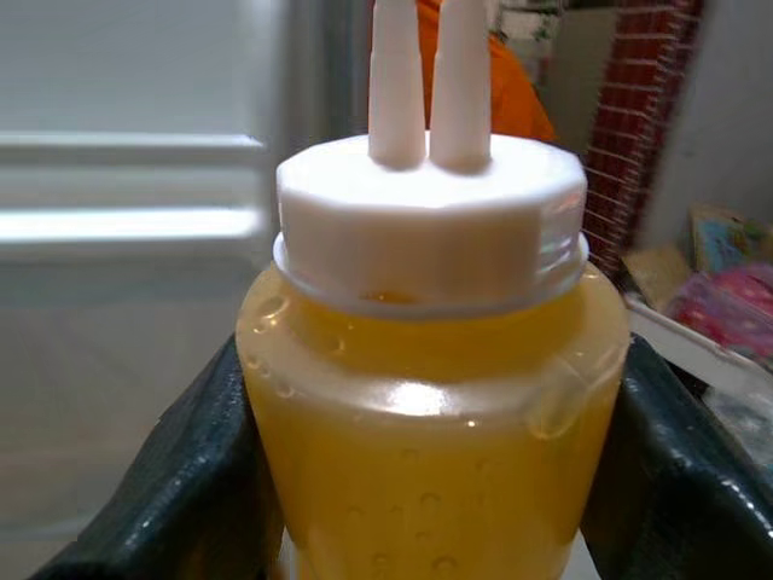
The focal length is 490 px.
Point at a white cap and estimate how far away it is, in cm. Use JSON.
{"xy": [364, 253], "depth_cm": 5.6}
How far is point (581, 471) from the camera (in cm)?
6.2
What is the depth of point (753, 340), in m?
0.900
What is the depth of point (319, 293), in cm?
6.0
